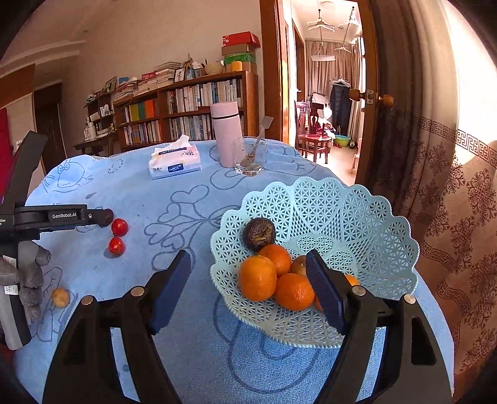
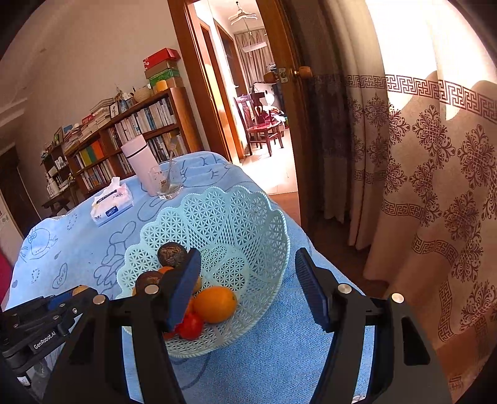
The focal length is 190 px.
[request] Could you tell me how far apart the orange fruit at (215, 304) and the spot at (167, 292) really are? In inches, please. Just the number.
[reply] 3.7
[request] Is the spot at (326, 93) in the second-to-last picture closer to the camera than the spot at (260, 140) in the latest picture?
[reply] no
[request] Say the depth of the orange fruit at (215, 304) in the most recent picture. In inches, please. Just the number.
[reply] 6.0
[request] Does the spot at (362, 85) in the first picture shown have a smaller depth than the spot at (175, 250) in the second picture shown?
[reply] no
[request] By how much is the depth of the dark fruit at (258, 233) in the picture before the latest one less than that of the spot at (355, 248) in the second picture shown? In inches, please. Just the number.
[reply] 28.6
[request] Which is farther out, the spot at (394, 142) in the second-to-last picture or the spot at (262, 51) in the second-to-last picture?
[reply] spot at (262, 51) in the second-to-last picture
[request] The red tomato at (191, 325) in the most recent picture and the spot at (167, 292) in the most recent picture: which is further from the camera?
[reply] red tomato at (191, 325) in the most recent picture
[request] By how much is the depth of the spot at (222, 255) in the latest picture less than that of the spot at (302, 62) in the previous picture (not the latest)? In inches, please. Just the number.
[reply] 123.9
